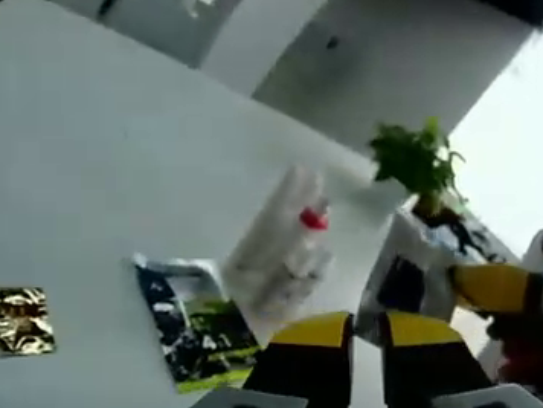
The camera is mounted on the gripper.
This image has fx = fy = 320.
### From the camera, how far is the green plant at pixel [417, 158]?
roughly 98.1 cm

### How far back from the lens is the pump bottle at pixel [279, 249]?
roughly 38.6 cm

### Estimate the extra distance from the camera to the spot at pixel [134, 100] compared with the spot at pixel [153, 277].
roughly 28.8 cm

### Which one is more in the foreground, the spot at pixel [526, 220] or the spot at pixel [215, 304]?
the spot at pixel [215, 304]

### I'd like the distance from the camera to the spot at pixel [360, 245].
roughly 75.7 cm

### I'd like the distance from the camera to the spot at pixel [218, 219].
roughly 51.2 cm

